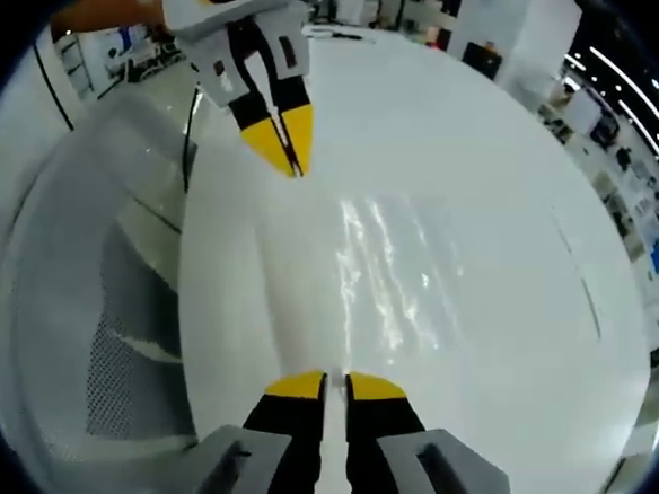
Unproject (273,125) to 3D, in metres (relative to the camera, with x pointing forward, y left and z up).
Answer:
(0.138, 0.036, 0.079)

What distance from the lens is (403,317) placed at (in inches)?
7.78

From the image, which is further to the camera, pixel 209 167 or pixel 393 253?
pixel 209 167

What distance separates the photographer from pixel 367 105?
0.38 meters

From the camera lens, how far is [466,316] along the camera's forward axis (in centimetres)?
20.1

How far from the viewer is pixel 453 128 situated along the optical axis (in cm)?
38.0

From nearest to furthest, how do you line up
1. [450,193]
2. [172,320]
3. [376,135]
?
[172,320], [450,193], [376,135]

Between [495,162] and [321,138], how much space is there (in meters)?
0.32

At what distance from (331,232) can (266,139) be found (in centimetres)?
11.7

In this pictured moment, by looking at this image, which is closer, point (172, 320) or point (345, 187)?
point (172, 320)

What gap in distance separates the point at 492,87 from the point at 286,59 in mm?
1130

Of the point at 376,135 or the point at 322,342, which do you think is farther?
the point at 376,135

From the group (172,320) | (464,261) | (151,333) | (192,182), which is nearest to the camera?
(151,333)

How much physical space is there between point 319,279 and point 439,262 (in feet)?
0.41

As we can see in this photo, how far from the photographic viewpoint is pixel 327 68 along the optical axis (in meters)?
0.48

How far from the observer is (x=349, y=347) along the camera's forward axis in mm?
182

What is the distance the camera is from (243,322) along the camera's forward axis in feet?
0.61

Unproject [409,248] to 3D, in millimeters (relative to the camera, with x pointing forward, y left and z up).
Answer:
(233, -81, -1)

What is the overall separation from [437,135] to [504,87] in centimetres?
226.8

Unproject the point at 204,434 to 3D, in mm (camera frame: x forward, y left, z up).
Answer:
(131, 104, -154)

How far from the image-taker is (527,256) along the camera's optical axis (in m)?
0.24

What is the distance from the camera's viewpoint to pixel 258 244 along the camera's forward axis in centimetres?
22.2

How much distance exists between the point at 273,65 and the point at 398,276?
203 millimetres
